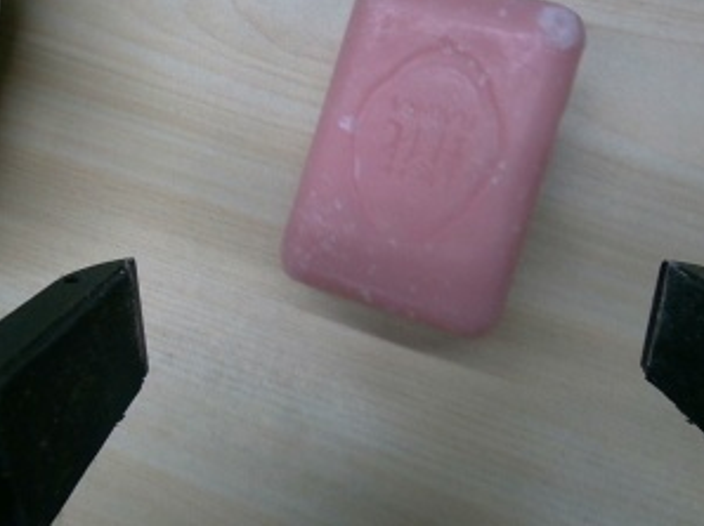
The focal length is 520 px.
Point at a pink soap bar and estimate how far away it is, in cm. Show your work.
Position in the image: (457, 64)
Edges: (322, 112), (539, 178)
Apparent size = √((539 − 322)² + (178 − 112)²) = 227 px
Real size ≈ 4.9 cm
Distance from the camera = focal length × real size ÷ apparent size = 520 × 4.9 ÷ 227 = 11.2 cm
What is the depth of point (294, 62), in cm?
14.6
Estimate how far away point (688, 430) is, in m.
0.12
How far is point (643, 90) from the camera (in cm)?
12.8
